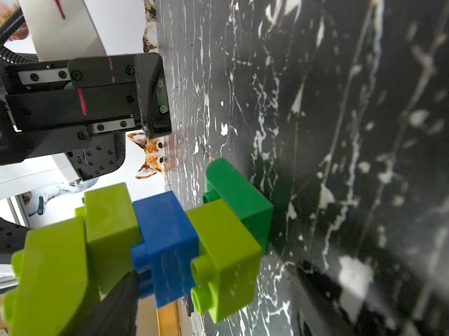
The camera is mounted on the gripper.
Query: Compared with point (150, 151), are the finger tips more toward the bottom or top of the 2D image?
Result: bottom
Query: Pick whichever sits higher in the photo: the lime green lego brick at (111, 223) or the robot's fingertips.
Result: the lime green lego brick at (111, 223)
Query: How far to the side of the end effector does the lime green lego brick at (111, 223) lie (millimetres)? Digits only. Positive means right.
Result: -39
